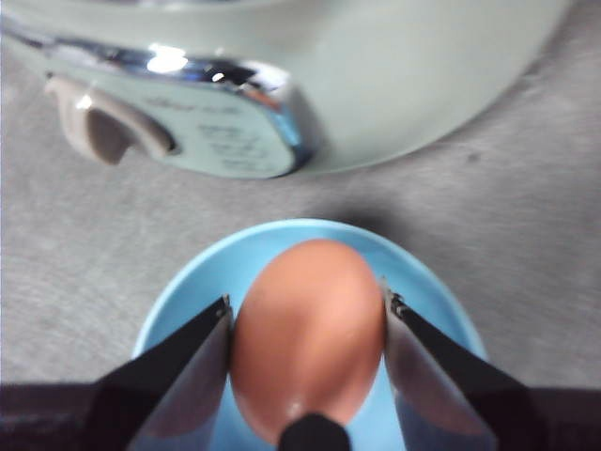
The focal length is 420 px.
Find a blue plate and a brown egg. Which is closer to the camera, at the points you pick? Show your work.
Blue plate: at (228, 267), depth ≈ 16.0 cm
Brown egg: at (310, 328), depth ≈ 10.4 cm
Compare the depths: 10.4 < 16.0
Closer: brown egg
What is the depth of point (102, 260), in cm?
21.9
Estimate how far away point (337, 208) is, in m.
0.206
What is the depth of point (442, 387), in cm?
8.6
